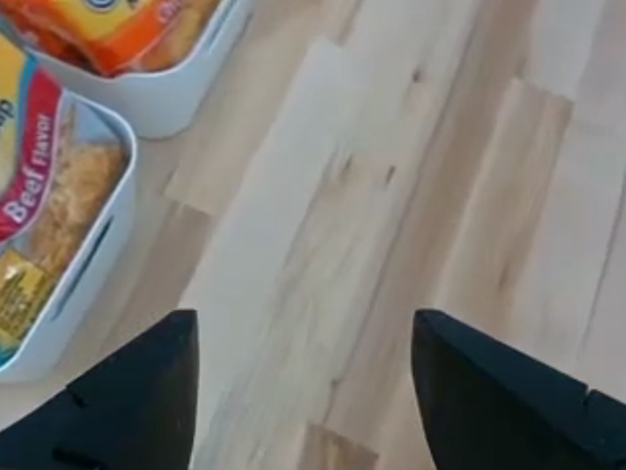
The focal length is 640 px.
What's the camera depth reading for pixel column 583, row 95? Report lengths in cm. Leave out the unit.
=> 44.5
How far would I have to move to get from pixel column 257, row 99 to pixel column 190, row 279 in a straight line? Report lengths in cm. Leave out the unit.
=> 12.7
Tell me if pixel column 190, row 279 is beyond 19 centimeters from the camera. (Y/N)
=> Y
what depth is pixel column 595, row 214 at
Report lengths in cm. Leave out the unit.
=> 41.5
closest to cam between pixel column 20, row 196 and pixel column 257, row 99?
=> pixel column 20, row 196
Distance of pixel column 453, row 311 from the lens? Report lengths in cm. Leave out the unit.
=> 37.9
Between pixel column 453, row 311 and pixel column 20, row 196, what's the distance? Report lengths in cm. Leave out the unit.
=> 24.3
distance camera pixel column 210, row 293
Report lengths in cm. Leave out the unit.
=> 36.1
